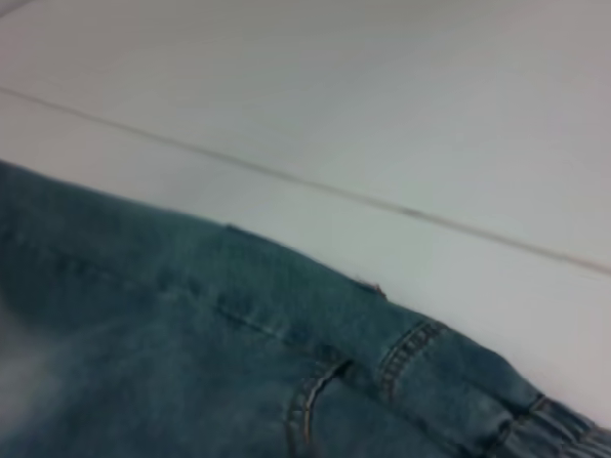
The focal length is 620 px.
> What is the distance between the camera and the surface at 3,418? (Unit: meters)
Approximately 0.346 meters
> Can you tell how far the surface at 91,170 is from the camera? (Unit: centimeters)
Approximately 54.8 centimeters
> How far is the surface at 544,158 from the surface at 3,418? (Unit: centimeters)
Approximately 38.9 centimeters
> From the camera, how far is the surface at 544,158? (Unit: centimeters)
Approximately 45.3 centimeters
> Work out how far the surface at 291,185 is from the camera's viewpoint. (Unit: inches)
Approximately 18.9 inches
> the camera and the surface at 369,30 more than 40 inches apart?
No
